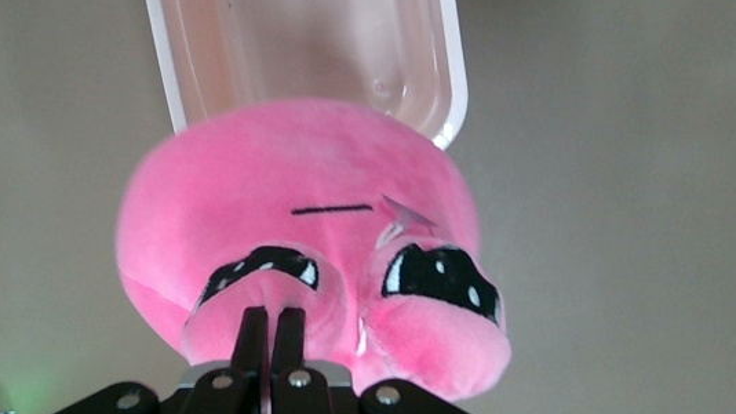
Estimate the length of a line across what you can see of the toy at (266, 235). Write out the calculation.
True size ≈ 13.4 cm
Edges: (120, 217), (476, 261)
Size in pixels = sqrt((476 - 120)^2 + (261 - 217)^2) = 359 px
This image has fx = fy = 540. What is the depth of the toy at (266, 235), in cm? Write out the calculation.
Depth = focal length * true size / size in pixels = 540 * 13.4 / 359 = 20.2 cm
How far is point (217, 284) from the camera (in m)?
0.16
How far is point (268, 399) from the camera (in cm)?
13.5
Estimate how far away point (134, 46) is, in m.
0.57
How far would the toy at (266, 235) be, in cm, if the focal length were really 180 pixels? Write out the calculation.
Depth = focal length * true size / size in pixels = 180 * 13.4 / 359 = 6.7 cm
